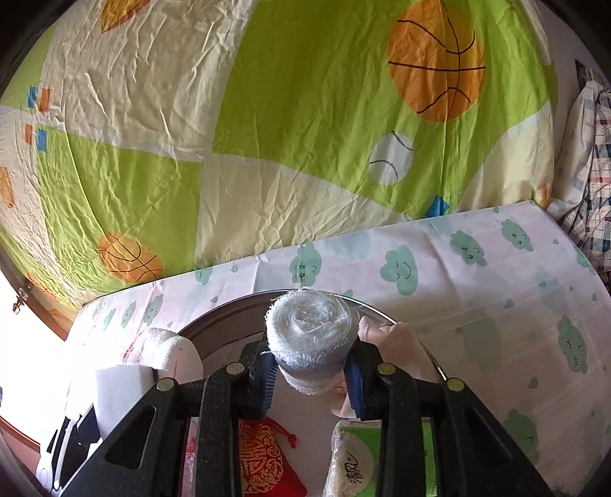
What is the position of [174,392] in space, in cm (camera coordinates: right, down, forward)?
(-4.6, 4.5, 6.3)

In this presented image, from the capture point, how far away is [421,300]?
0.738 ft

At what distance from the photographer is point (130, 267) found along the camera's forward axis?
0.355 metres

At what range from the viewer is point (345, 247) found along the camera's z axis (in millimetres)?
312

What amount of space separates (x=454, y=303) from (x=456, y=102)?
23.5cm

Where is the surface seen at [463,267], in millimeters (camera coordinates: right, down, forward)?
(181, 4, 232)

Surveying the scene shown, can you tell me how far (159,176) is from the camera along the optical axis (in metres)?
0.241

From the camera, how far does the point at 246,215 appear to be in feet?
1.053

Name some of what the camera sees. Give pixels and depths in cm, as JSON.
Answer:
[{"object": "round metal basin", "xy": [214, 317], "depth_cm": 21.2}, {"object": "white gauze roll", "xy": [311, 338], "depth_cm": 8.2}]

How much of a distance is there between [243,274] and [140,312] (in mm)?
241

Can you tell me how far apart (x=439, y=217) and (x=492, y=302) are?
15.2 centimetres

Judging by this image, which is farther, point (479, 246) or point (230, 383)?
point (479, 246)

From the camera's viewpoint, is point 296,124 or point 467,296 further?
point 296,124

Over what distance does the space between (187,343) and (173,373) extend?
0.024 meters

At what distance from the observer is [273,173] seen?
0.278 m

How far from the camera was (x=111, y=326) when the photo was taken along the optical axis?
1.184ft

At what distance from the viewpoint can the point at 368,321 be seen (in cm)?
15.3

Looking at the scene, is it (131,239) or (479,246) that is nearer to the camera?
(479,246)
